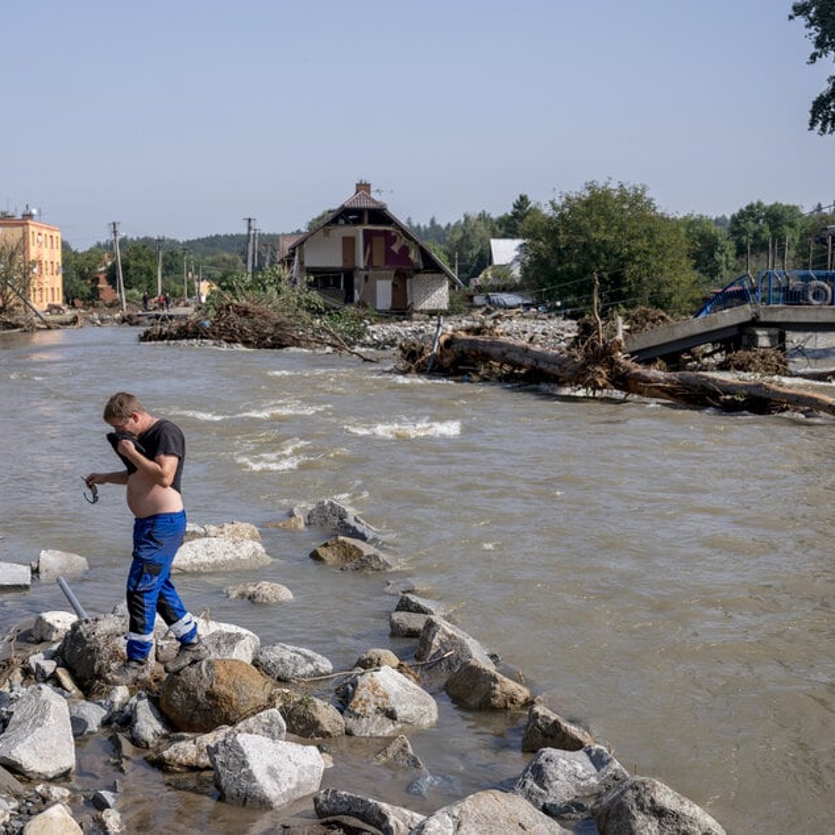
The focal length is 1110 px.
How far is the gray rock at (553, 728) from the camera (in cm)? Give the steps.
Edge pixels: (521, 741), (594, 741)
True size ≈ 39.6 cm
Apparent size = 594 - 521 = 73 px
Depth = focal length × true size / apparent size = 1110 × 39.6 / 73 = 602.1 cm
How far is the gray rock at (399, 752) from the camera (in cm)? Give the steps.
Edge pixels: (374, 758), (420, 758)
True size ≈ 24.3 cm
Apparent size = 420 - 374 = 46 px
Depth = focal length × true size / apparent size = 1110 × 24.3 / 46 = 586.4 cm
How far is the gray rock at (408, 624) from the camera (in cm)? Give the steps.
Edge pixels: (389, 617), (429, 617)
True size ≈ 29.3 cm
Apparent size = 429 - 389 = 40 px
Depth = focal length × true size / apparent size = 1110 × 29.3 / 40 = 813.1 cm
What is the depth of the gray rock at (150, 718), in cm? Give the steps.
Edge pixels: (143, 693), (144, 748)
True size ≈ 29.7 cm
Apparent size = √((144 - 143)² + (748 - 693)²) = 55 px
Depth = focal length × true size / apparent size = 1110 × 29.7 / 55 = 599.4 cm
